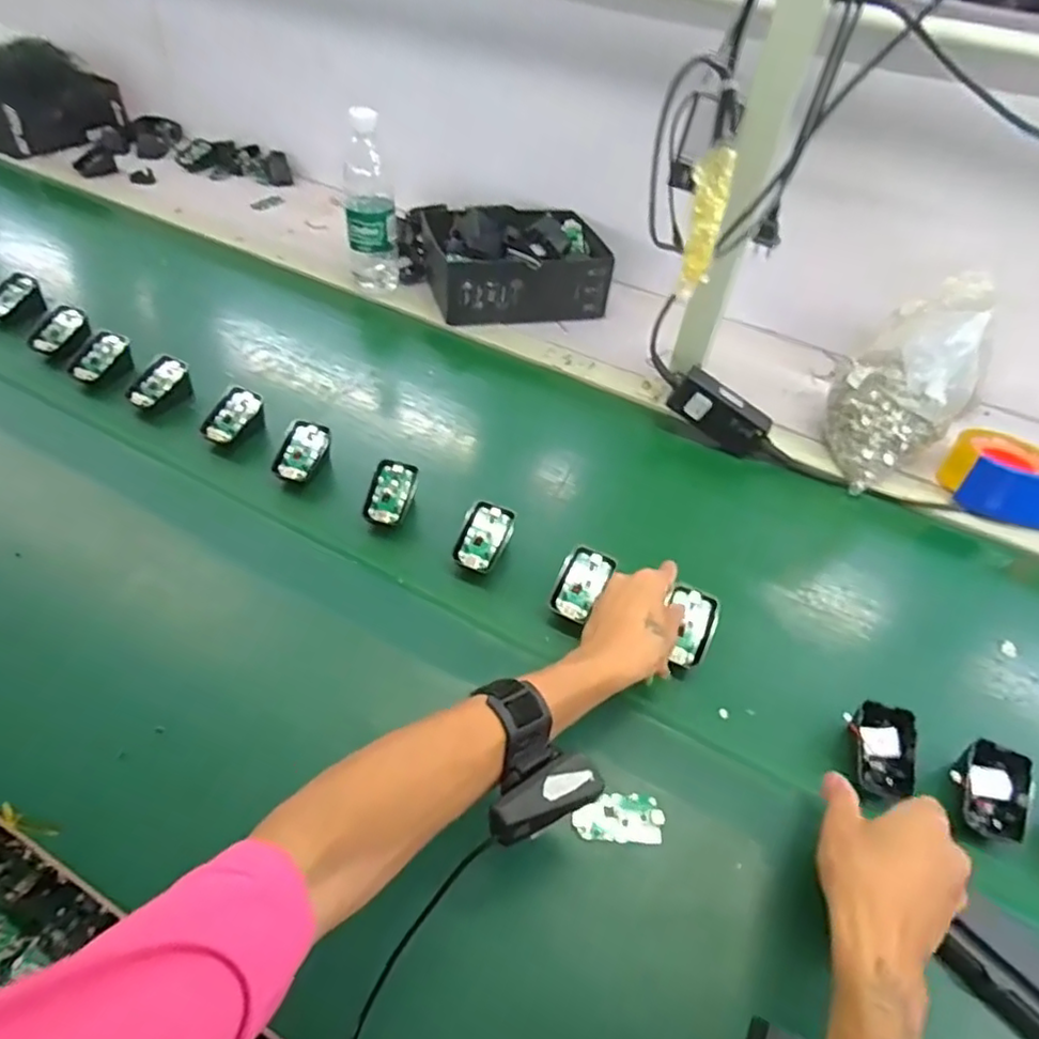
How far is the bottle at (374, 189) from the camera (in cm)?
87.9
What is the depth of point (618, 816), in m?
0.468
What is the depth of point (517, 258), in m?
0.907
